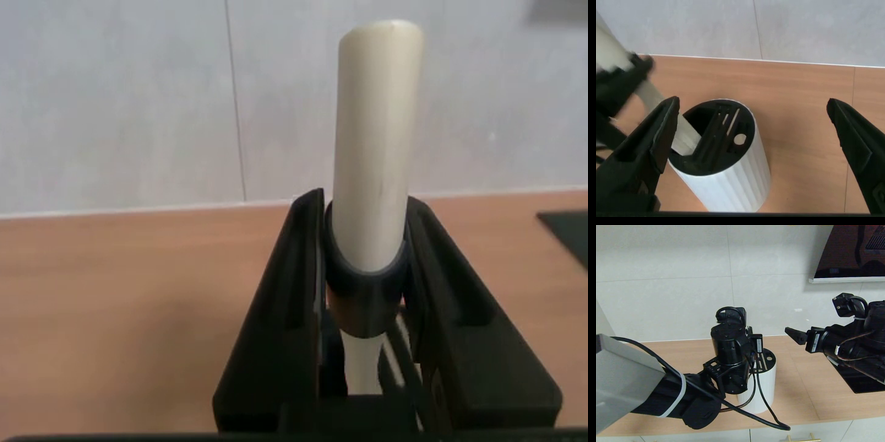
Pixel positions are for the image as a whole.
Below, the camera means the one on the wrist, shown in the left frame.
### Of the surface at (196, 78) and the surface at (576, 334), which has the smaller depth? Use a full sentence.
Of the surface at (196, 78) and the surface at (576, 334), the one in front from the camera's view is the surface at (576, 334).

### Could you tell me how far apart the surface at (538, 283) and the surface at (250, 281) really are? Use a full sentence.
The distance from the surface at (538, 283) to the surface at (250, 281) is 16.2 inches.

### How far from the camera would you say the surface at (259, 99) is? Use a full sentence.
The camera sees the surface at (259, 99) at a depth of 23.2 inches.

